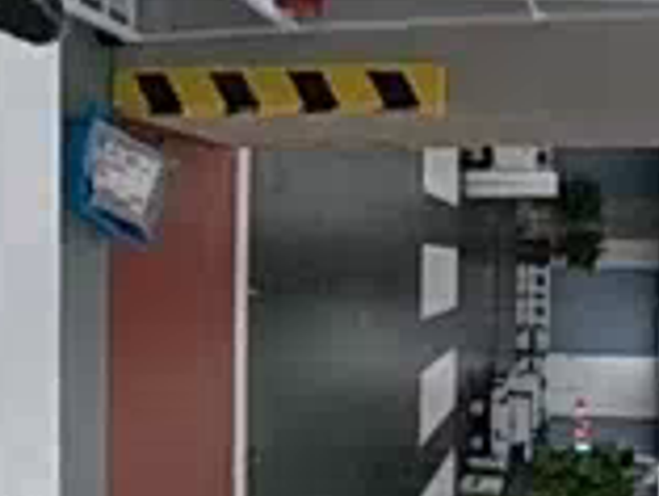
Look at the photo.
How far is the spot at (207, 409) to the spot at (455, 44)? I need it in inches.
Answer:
58.3 inches
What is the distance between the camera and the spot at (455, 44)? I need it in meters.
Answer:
1.993 meters
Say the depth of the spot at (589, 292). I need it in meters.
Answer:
12.070 meters
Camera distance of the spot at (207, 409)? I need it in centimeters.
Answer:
291.3 centimeters
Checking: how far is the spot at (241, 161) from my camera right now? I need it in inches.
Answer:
124.1 inches
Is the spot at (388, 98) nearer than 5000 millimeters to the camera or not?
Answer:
Yes
